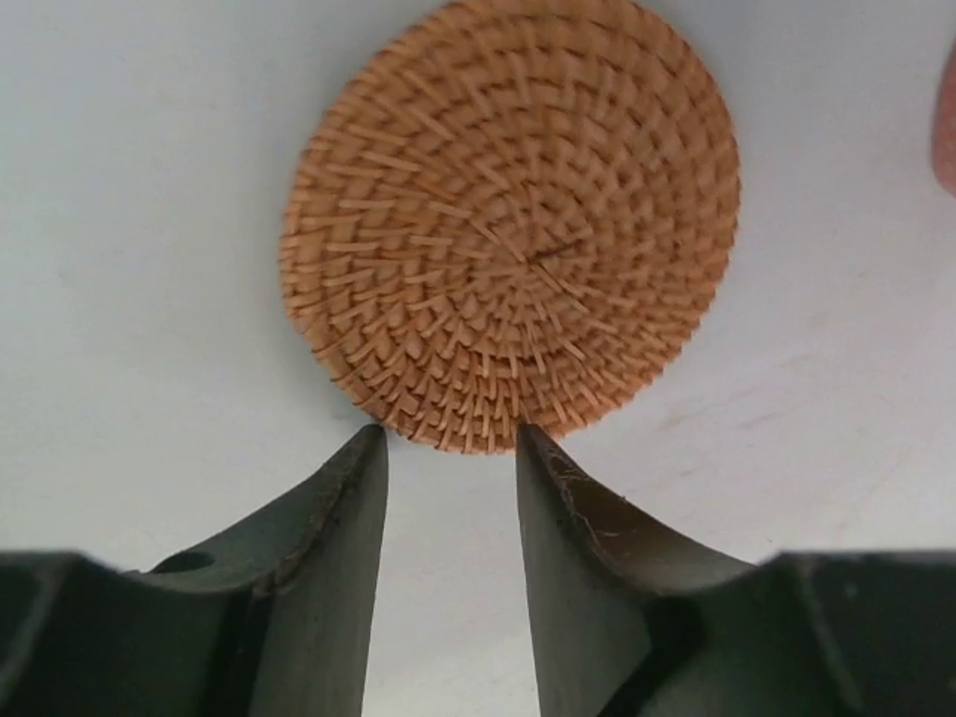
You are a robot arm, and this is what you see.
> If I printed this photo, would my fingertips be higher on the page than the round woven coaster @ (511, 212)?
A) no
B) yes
A)
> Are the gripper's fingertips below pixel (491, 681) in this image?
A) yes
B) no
B)
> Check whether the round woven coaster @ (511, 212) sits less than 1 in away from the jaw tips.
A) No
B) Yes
A)
